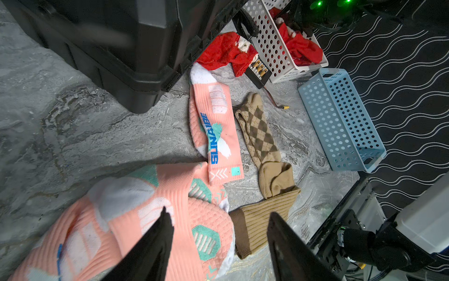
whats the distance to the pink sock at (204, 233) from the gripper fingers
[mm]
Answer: around 159 mm
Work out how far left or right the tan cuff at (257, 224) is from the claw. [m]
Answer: 0.068 m to the right
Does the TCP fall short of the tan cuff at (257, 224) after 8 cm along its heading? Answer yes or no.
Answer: yes
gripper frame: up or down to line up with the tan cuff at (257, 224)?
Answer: down
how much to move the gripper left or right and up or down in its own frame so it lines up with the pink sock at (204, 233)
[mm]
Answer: 25 mm to the left and 135 mm down
